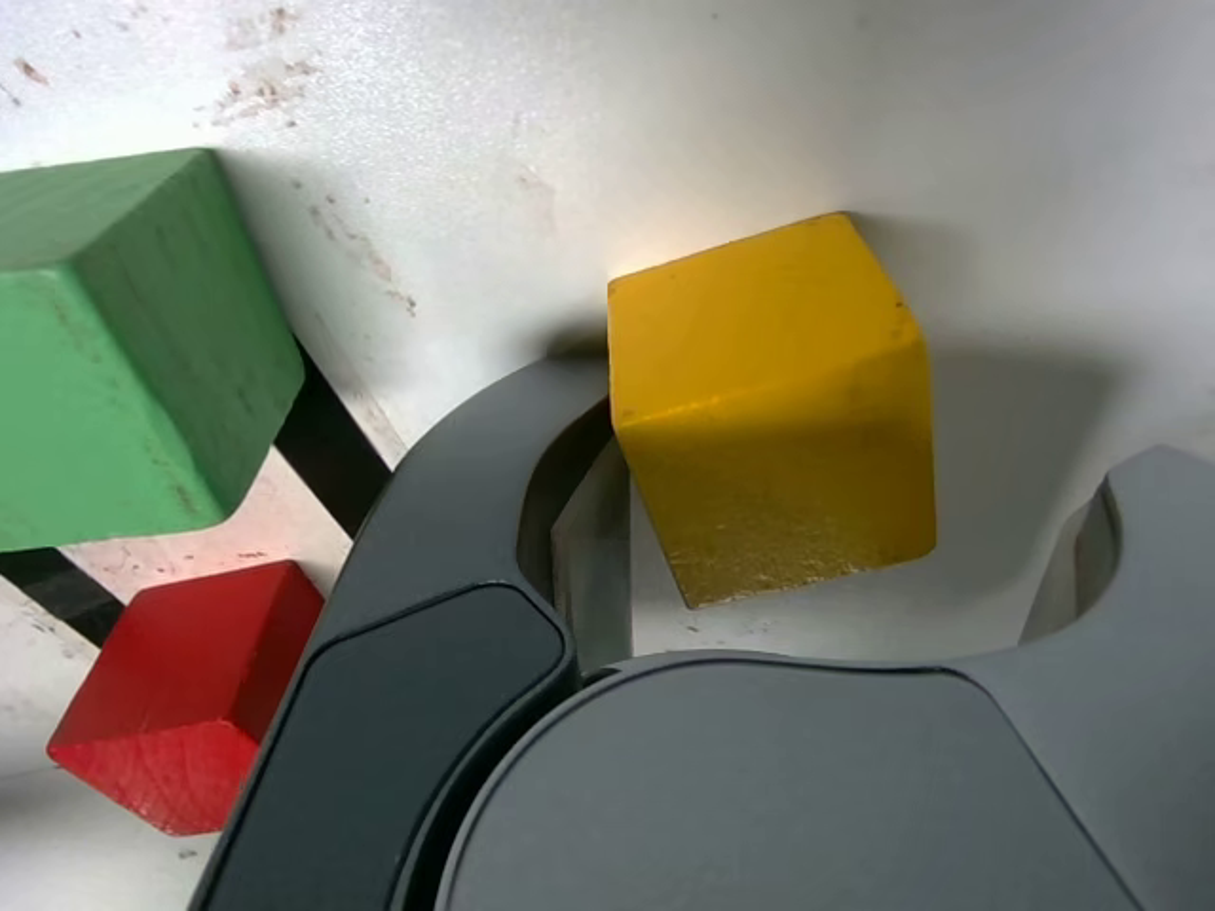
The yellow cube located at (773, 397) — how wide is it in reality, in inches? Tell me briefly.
Probably around 1.5 in.
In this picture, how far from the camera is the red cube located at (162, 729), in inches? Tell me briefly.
Close to 5.5 in.
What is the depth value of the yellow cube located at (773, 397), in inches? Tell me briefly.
Somewhere near 3.5 in.
